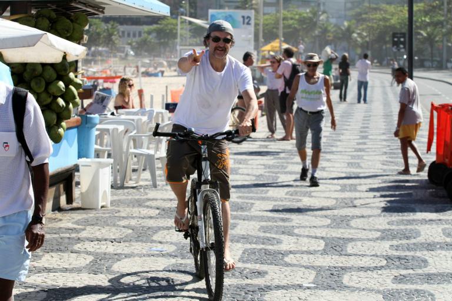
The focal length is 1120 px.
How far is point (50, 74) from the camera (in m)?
11.116
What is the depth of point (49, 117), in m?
11.177
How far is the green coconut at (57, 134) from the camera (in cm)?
1126.9
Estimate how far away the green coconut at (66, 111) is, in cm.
1148.4
